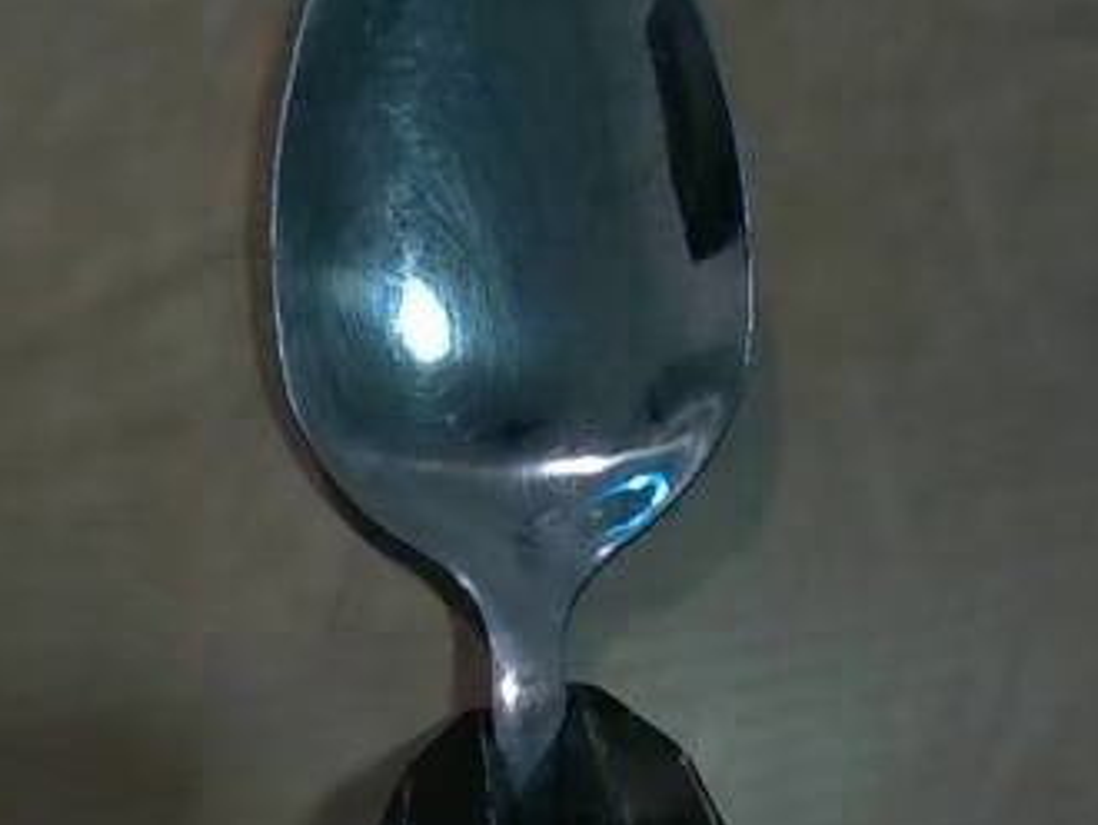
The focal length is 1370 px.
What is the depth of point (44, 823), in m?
0.106
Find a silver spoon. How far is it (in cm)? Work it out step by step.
Location: (507, 227)
Opposite edges: (273, 298), (748, 275)
Size in the image = sqrt((748 - 273)**2 + (298 - 275)**2) = 476 px
Real size ~ 3.8 cm
Depth = focal length * real size / size in the image = 1370 * 3.8 / 476 = 10.9 cm
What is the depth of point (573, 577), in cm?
10.3
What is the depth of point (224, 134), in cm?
11.7
